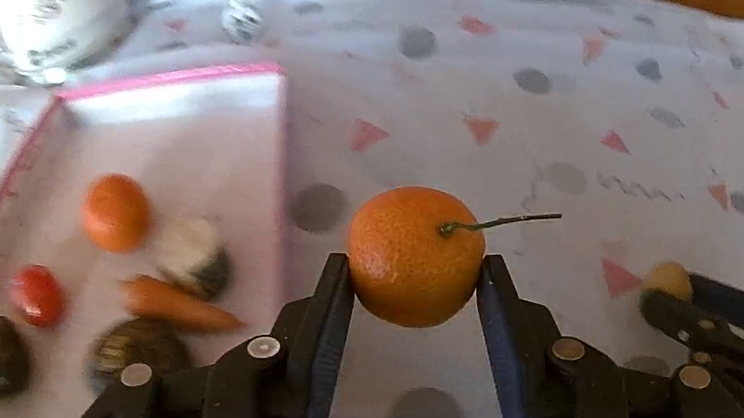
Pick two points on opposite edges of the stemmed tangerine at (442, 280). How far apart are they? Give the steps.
Actual span ≈ 3.6 cm
Endpoints: (433, 327), (459, 199)
Span in pixels = √((459 − 433)² + (327 − 199)²) = 131 px
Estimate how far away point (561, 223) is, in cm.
23.1
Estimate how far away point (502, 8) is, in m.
0.428
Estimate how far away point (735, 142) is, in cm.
31.0
